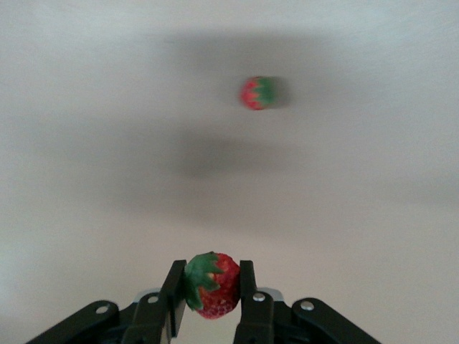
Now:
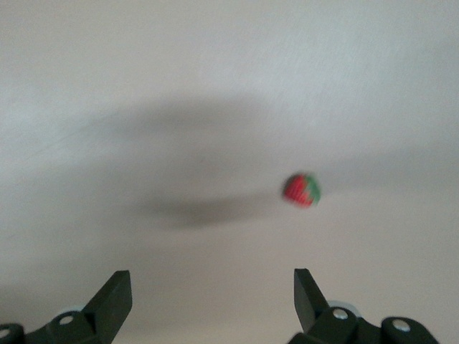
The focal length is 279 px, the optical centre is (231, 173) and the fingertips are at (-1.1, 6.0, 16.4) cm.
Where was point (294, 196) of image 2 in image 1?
[243, 98]
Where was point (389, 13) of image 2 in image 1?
out of view
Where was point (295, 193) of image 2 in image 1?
[243, 95]
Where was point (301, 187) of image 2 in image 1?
[250, 90]
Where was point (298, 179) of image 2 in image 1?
[249, 83]
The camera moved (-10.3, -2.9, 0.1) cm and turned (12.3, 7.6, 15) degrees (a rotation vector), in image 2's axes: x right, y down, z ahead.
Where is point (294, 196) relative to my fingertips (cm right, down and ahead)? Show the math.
Match in image 1: (243, 98)
Lens distortion: small
Corrected for the turn = (243, 98) rotated by (-12.3, -7.6, -15) degrees = (195, 163)
Shift in x = 195 - 294 = -99 px
Pixels from centre = 195 - 231 = -36 px
Depth = (focal length * move right - pixels from centre * move ahead) / shift = (279 * (-10.3) - (-36) * 0.1) / (-99) = (-2873.7 - (-3.6)) / (-99) = -2870.1 / (-99) = 29.0 cm
Right of the camera = (x - centre x) * depth / focal length = (294 - 231) * 29.0 / 279 = 6.5 cm
Down from the camera = (y - centre y) * depth / focal length = (196 - 173) * 29.0 / 279 = 2.4 cm
Offset = (right, down, depth) - fingertips = (6.5, 2.4, 29.0) - (-1.1, 6.0, 16.4) = (7.6, -3.6, 12.6) cm
Between the fingers? no
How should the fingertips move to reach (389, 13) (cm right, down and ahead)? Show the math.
Match in image 1: out of view, so can't triangulate
Estimated depth: about 24.9 cm
Right of the camera: about 14.3 cm
Down from the camera: about -14.4 cm
Offset = (right, down, depth) - fingertips = (14.3, -14.4, 24.9) - (-1.1, 6.0, 16.4) = (15.4, -20.4, 8.5) cm
Between the fingers? no
